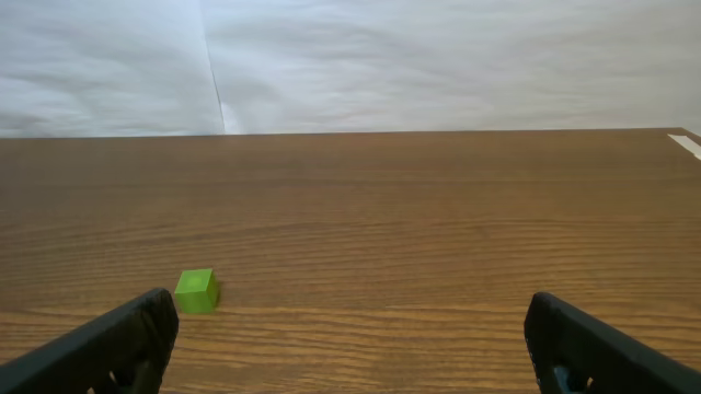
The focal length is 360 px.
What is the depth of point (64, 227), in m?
0.425
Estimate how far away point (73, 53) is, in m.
0.574
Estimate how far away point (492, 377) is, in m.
0.255
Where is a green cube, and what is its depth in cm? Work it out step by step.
Pixel: (198, 286)
Endpoints: (175, 291), (218, 291)
Apparent span = 218 − 175 = 43 px
True span ≈ 3.5 cm
Depth = focal length × true span / apparent span = 360 × 3.5 / 43 = 29.3 cm
